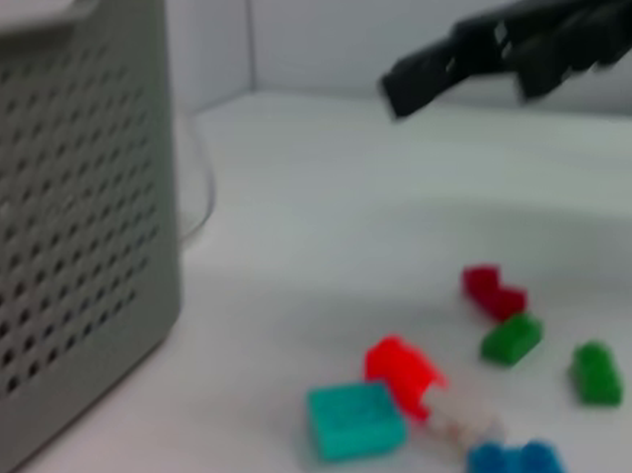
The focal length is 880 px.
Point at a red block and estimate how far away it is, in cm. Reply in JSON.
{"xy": [397, 362], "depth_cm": 35.1}
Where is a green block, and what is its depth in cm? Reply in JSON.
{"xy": [506, 346], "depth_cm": 38.2}
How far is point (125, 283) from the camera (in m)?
0.355
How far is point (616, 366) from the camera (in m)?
0.384
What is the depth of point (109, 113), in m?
0.336
